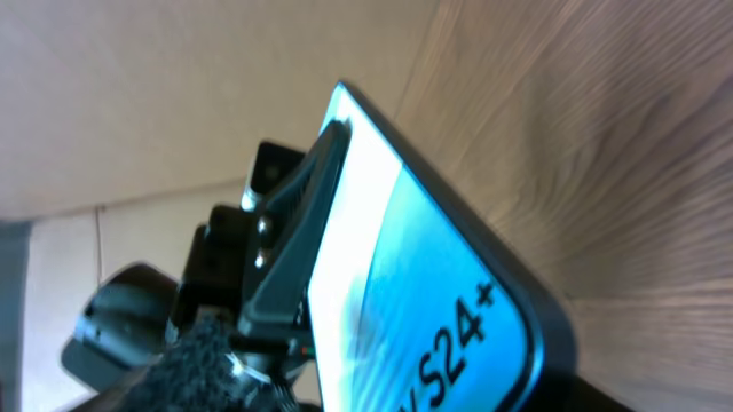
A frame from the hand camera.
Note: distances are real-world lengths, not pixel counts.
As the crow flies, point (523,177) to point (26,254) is 89cm.
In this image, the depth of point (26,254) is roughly 71cm.
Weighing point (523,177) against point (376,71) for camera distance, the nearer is point (523,177).
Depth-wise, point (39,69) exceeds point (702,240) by 16cm.
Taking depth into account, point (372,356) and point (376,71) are 53cm apart.
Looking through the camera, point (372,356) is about 9cm away.
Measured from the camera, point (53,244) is 73cm away.
